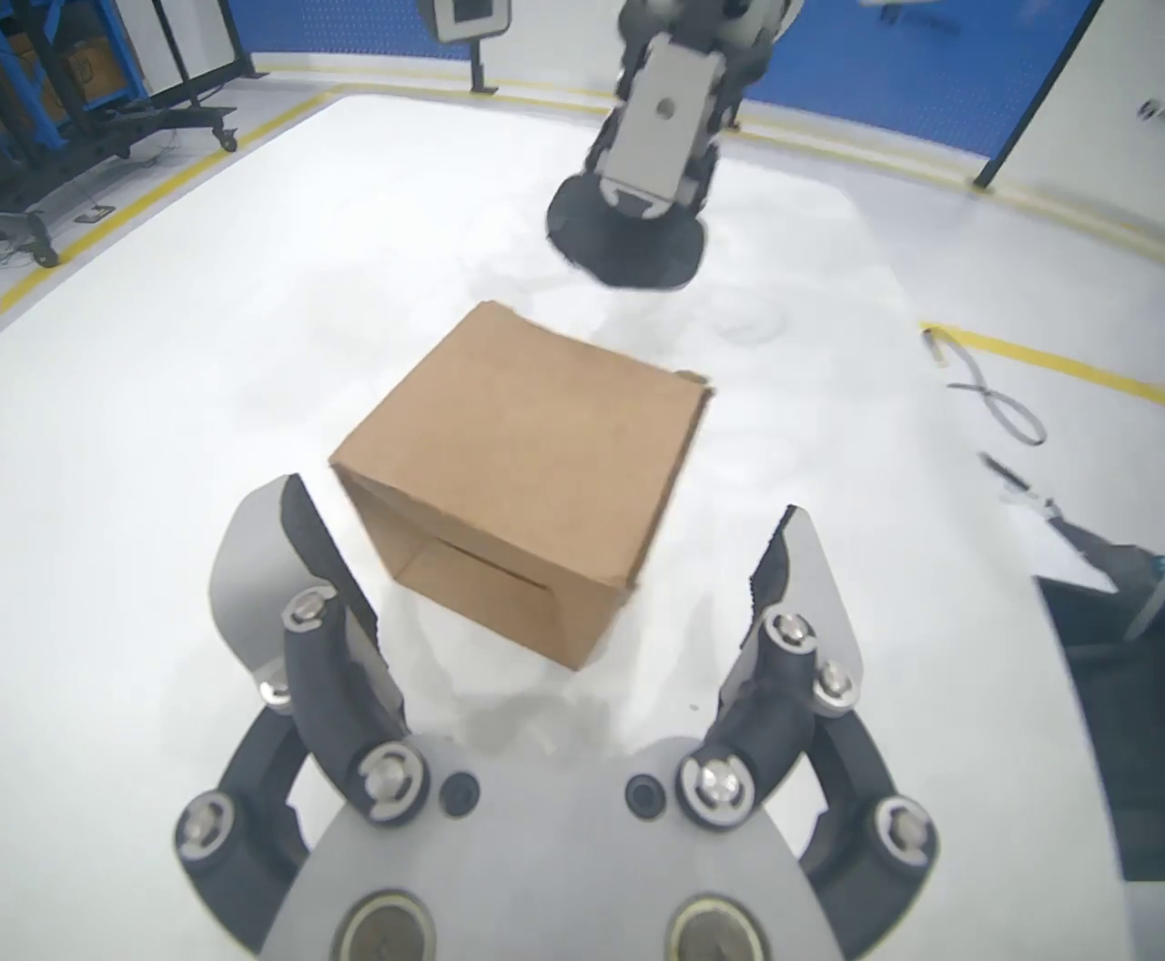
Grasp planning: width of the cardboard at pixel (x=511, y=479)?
3.1 in.
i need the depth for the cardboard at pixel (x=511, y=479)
4.1 in.
